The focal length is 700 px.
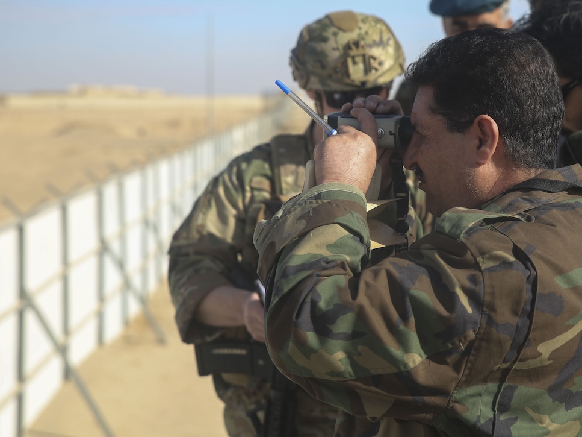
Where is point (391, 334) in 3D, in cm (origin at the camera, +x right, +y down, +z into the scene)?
(20, 23, 137)

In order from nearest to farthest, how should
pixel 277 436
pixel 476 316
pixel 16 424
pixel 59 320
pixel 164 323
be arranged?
1. pixel 476 316
2. pixel 277 436
3. pixel 16 424
4. pixel 59 320
5. pixel 164 323

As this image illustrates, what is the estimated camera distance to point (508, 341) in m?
1.36

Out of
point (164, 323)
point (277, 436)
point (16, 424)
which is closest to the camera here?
point (277, 436)

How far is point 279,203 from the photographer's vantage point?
8.58 ft

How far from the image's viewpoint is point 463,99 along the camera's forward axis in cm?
156

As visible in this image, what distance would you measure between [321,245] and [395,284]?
186 millimetres

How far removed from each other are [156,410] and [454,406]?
5.25 metres

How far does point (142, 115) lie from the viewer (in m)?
52.6

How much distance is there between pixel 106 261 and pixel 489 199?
6188 mm

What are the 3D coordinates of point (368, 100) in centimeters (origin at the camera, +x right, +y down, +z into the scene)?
(21, -31, 185)

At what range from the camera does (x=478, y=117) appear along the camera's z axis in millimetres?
1540

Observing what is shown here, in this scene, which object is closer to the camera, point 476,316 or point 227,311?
point 476,316

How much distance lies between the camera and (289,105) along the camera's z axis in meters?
45.5

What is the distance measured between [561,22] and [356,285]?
1.47 meters

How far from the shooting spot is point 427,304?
1.35 metres

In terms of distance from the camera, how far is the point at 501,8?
390 cm

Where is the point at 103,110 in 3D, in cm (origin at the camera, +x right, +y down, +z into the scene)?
(-1590, -915, 5956)

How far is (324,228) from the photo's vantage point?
4.91ft

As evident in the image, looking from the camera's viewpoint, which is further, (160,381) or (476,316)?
(160,381)

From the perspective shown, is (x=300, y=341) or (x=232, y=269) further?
(x=232, y=269)

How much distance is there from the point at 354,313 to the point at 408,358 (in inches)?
5.5

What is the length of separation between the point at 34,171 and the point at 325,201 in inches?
837
